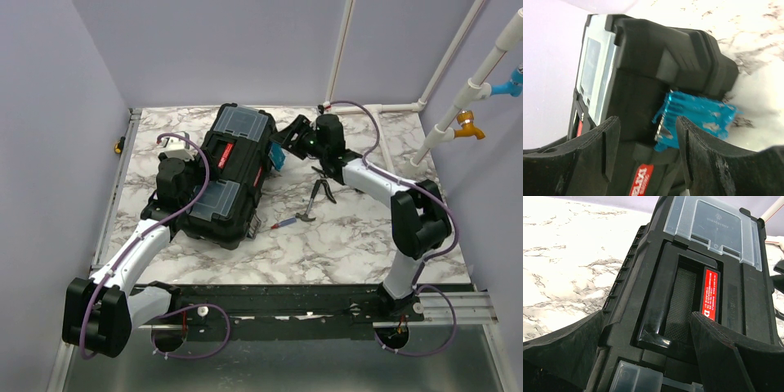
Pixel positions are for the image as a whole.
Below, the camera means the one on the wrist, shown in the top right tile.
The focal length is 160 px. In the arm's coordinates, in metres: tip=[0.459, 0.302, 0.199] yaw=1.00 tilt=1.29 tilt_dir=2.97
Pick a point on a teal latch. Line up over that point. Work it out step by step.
Teal latch: pixel (698, 114)
Where the gripper would land: (740, 124)
Offset right in the image ≈ 0.010 m, after correcting for the viewing angle (in raw pixels, the point is left of the landing spot)
Offset up in the image ≈ 0.008 m
Image right, in the arm's axes = (cos(yaw), sin(yaw)) = (cos(1.00), sin(1.00)) = (0.540, 0.841)
Image up, in the arm's axes = (-sin(yaw), cos(yaw)) = (-0.841, 0.540)
Move = offset right × image right + offset up × image up = 0.010 × (0.540, 0.841) + 0.008 × (-0.841, 0.540) = (-0.001, 0.013) m
New position = tip + move = (0.459, 0.302) + (-0.001, 0.013) = (0.458, 0.315) m
Distance to move = √((-0.001)² + 0.013²) = 0.013 m
Lined up already (within 0.02 m)? 0.013 < 0.02, so yes
